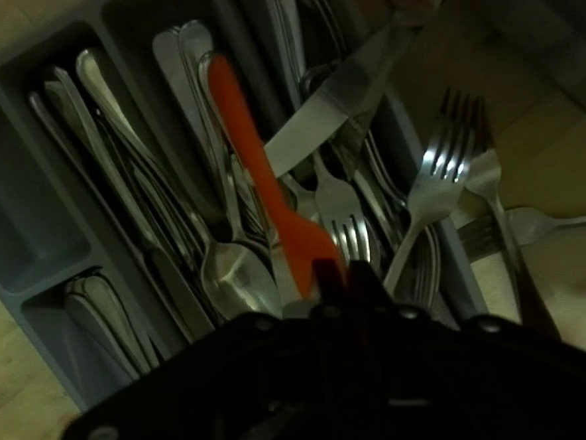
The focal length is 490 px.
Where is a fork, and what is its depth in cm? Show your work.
Pixel: (443, 173)
Edge pixels: (411, 188), (455, 204)
Apparent span = √((455 − 411)² + (204 − 188)²) = 47 px
Physical span ≈ 2.6 cm
Depth = focal length × physical span ÷ apparent span = 490 × 2.6 ÷ 47 = 27.1 cm
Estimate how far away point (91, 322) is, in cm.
33.1
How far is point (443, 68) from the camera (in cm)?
29.4
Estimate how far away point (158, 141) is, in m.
0.279
